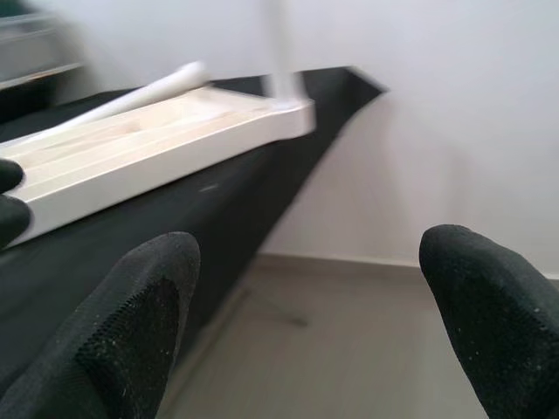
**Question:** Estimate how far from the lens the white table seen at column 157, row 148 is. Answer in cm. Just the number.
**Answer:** 39.2

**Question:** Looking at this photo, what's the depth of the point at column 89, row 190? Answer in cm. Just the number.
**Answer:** 35.3

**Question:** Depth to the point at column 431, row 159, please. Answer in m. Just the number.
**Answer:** 0.838

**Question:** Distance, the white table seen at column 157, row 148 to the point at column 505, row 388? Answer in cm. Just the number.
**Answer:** 38.4

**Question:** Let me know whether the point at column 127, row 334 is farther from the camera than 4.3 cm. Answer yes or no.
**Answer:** Yes

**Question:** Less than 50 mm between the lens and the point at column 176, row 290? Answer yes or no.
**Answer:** No

